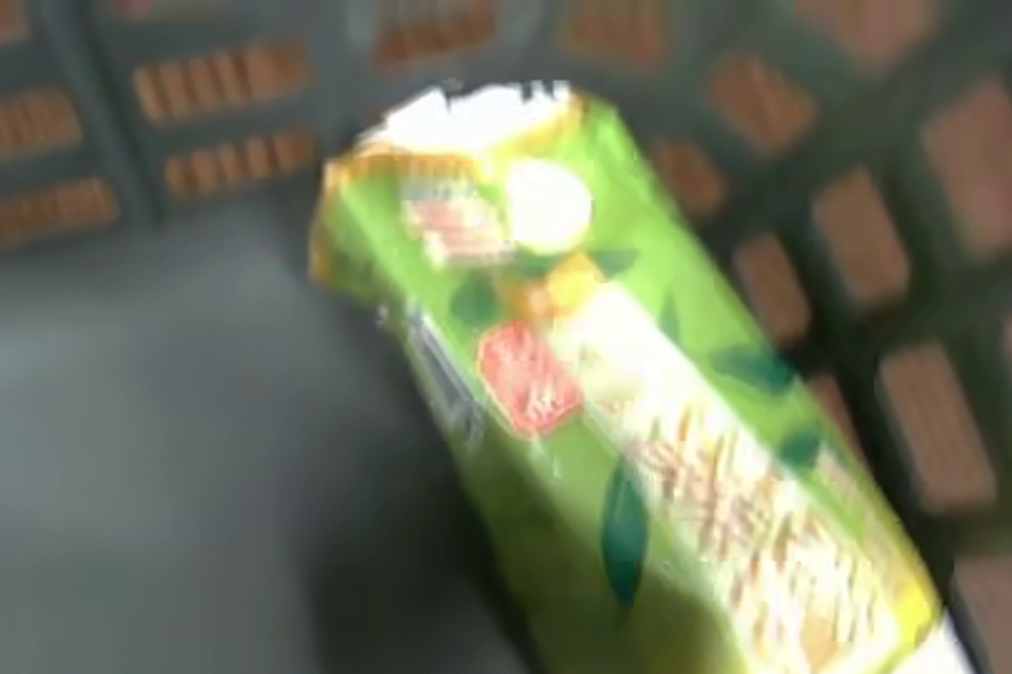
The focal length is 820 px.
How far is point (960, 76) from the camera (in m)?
0.111
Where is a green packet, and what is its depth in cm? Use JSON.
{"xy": [645, 477], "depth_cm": 12.9}
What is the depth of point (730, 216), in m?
0.159
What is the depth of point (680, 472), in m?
0.130
